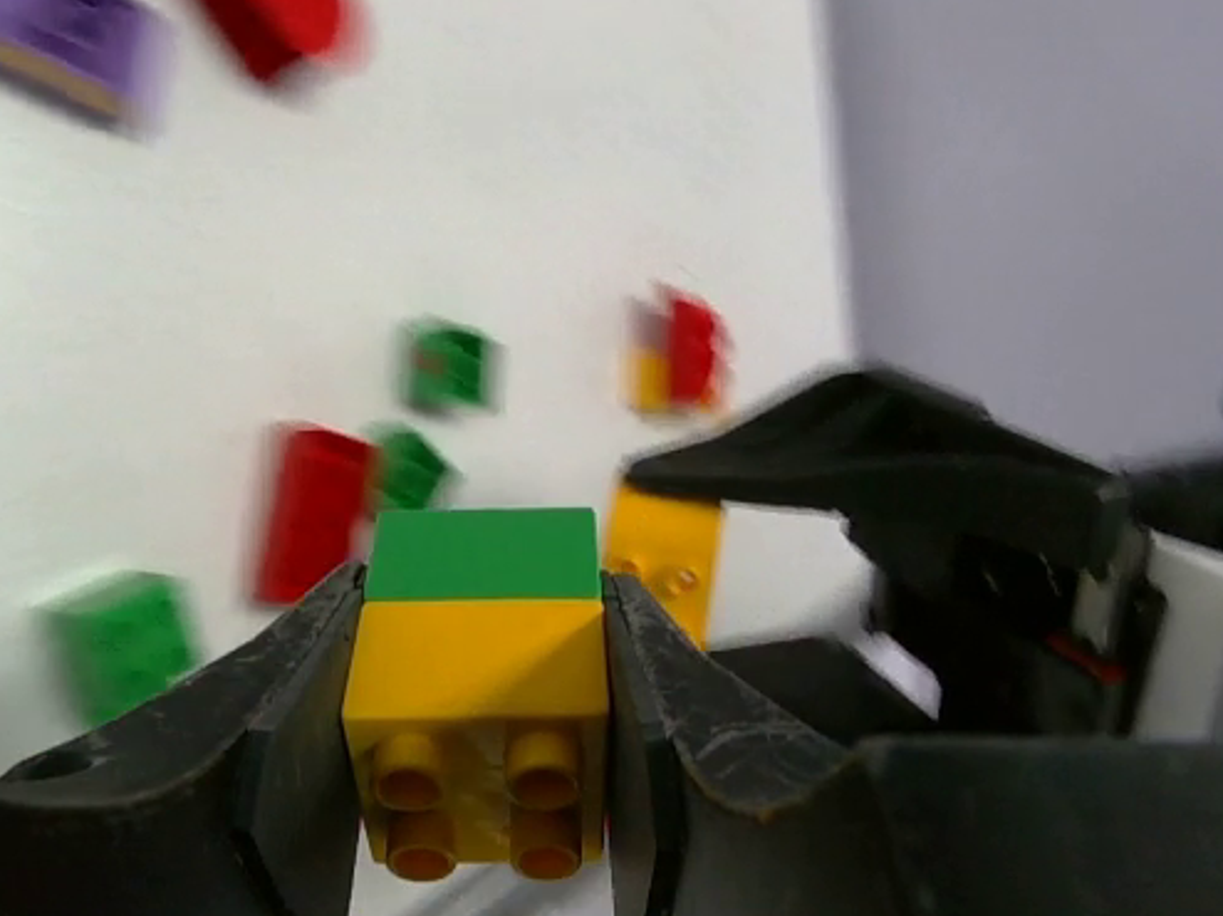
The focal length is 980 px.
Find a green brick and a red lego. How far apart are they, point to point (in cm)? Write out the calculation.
Green brick: pixel (429, 553), depth ≈ 13.5 cm
Red lego: pixel (325, 466), depth ≈ 35.0 cm
Difference across the image ≈ 6.0 cm
Depth difference = 35.0 - 13.5 = 21.5 cm
Total distance = sqrt(difference across the image^2 + depth difference^2) = sqrt(6.0^2 + 21.5^2) = 22.3 cm
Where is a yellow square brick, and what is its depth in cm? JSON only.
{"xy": [474, 696], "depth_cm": 11.6}
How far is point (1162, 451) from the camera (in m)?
0.688
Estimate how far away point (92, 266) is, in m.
0.305
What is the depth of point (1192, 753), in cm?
3.4
